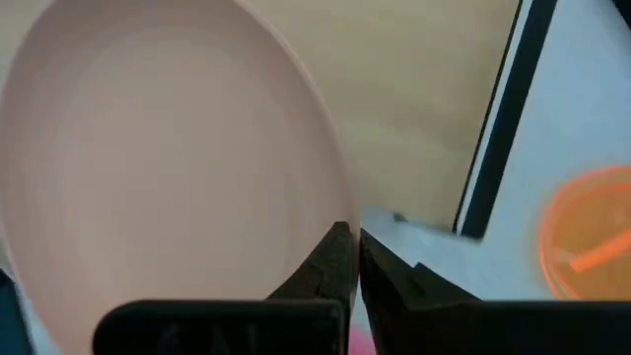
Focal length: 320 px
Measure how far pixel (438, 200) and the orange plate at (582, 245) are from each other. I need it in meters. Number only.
0.225

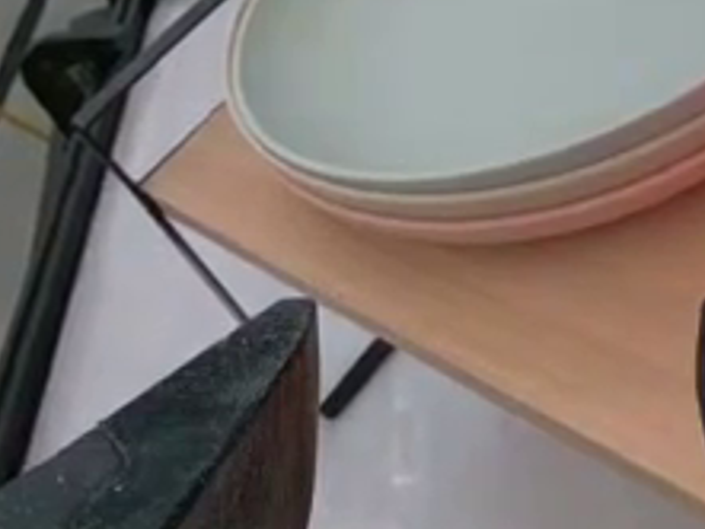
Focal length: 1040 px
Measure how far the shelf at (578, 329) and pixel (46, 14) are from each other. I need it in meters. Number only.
2.454

